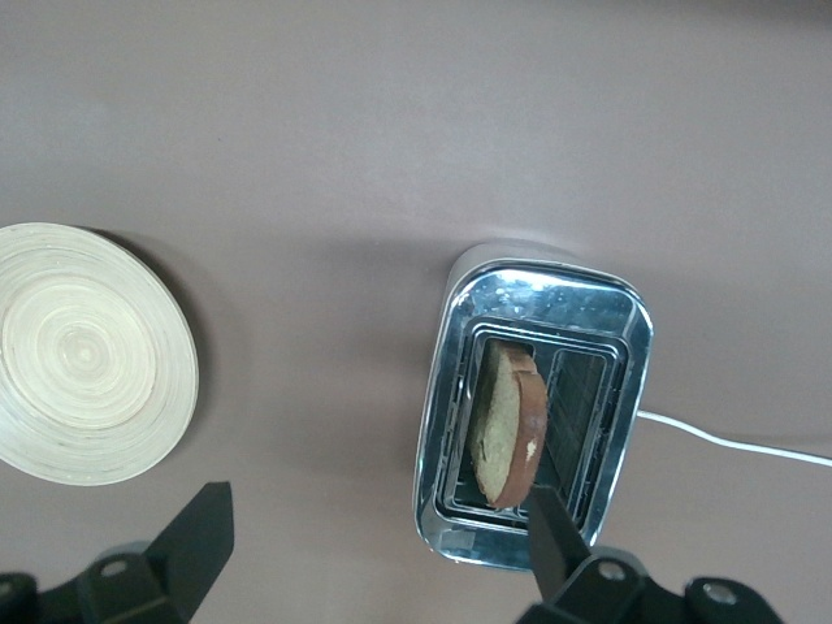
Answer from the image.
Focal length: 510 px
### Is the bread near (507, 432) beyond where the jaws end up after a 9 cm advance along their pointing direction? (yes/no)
yes

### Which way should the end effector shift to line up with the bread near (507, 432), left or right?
right

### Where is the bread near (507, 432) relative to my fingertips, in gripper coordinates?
7.2 cm right, then 4.1 cm down, then 17.2 cm forward

